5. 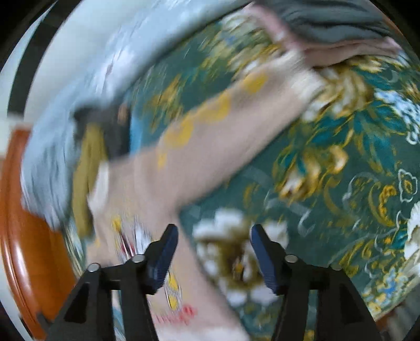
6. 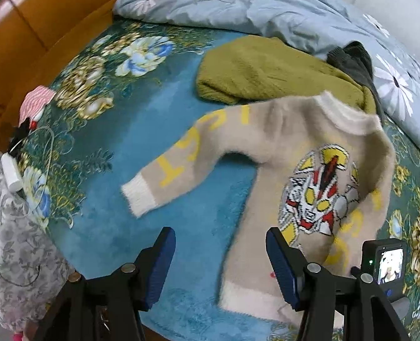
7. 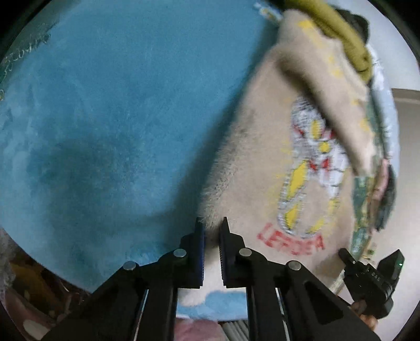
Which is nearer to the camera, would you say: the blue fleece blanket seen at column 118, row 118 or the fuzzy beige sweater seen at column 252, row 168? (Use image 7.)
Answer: the blue fleece blanket
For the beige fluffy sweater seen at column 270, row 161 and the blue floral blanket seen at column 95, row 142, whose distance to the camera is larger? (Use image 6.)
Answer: the blue floral blanket
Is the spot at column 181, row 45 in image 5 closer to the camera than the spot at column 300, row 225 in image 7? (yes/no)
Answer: no
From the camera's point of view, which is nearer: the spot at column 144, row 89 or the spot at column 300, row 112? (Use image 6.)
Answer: the spot at column 300, row 112
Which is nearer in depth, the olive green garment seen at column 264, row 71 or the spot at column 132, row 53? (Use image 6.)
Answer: the olive green garment seen at column 264, row 71
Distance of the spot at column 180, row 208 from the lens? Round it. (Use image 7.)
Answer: around 6in
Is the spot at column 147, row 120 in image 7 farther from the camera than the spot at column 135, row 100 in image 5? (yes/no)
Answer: no
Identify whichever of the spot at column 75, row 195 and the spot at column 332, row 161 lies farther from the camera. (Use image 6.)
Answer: the spot at column 75, row 195
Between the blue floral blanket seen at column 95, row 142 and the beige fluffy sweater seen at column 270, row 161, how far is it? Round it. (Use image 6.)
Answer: around 16in
